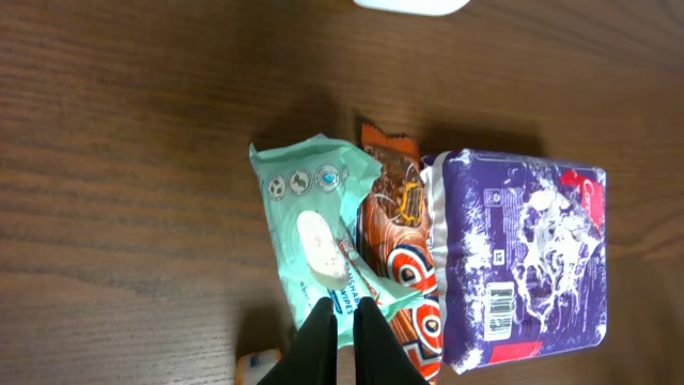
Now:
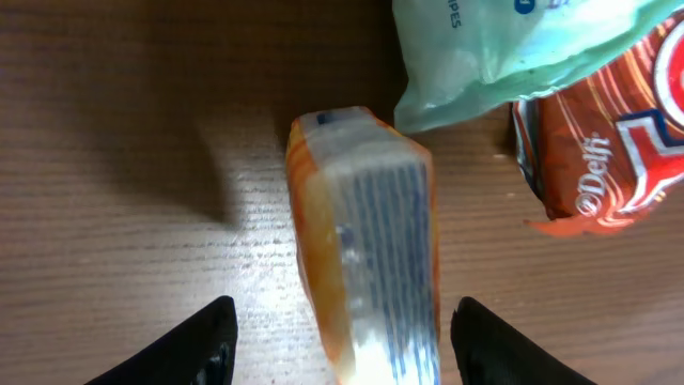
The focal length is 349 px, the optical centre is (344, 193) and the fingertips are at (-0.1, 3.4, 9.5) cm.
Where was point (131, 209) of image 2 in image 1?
out of view
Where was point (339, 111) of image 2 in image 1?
[262, 354]
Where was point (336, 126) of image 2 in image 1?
[258, 370]
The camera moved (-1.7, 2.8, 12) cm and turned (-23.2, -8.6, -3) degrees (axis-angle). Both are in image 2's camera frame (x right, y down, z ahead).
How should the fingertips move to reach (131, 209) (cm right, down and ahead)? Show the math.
Match in image 1: out of view, so can't triangulate
Depth by eye ~ 10.6 cm
Right of the camera = (x - centre x) * depth / focal length = (131 - 344) * 10.6 / 349 = -6.5 cm
Down from the camera = (y - centre y) * depth / focal length = (209 - 193) * 10.6 / 349 = 0.5 cm
Offset = (right, down, depth) - fingertips = (-6.5, 0.5, 10.6) - (-0.1, 3.4, 9.5) = (-6.4, -2.9, 1.1) cm
Would closing now pinch that exact spot? no
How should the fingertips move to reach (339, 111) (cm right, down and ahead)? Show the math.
Match in image 1: (262, 354)
Lens distortion: small
Corrected for the turn = (262, 354) rotated by (23.2, 8.6, 3) degrees = (317, 198)
Shift in y = 198 - 111 = 87 px
Pixels from centre = 198 - 193 = 5 px
Depth = (focal length * move down - pixels from centre * move ahead) / shift = (349 * 2.8 - 5 * 12) / 87 = (977.2 - 60) / 87 = 917.2 / 87 = 10.5 cm
Right of the camera = (x - centre x) * depth / focal length = (339 - 344) * 10.5 / 349 = -0.2 cm
Down from the camera = (y - centre y) * depth / focal length = (111 - 193) * 10.5 / 349 = -2.5 cm
Offset = (right, down, depth) - fingertips = (-0.2, -2.5, 10.5) - (-0.1, 3.4, 9.5) = (-0.1, -5.9, 1.0) cm
Would closing now pinch that exact spot? no
